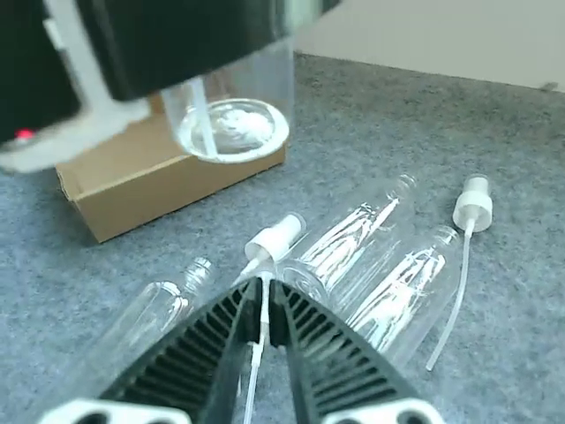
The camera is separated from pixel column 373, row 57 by forty-four centimetres.
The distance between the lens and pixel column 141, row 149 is thirty-four centimetres.
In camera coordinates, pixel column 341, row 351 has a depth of nine centimetres.
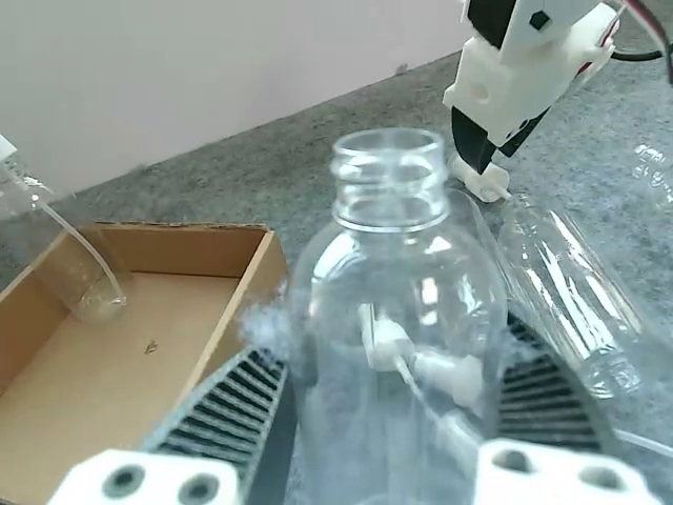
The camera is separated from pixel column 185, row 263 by thirty centimetres.
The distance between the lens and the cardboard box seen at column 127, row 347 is twenty-seven centimetres.
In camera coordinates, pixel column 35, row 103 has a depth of thirty-eight centimetres.
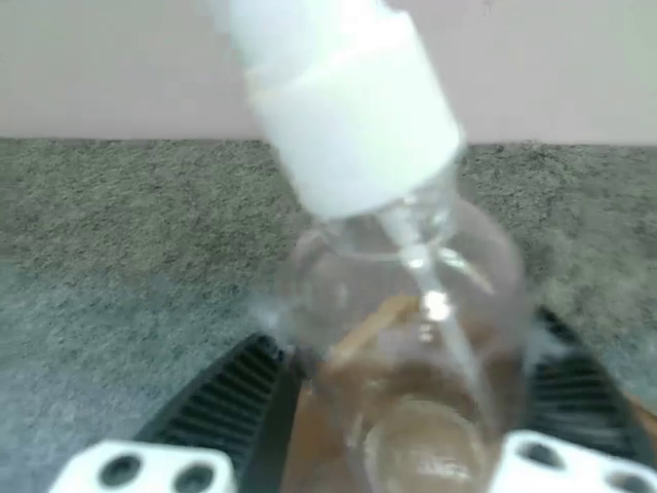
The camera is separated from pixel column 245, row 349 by eleven centimetres.
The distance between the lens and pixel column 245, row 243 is twenty-one centimetres.
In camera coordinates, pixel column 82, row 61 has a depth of twenty-six centimetres.
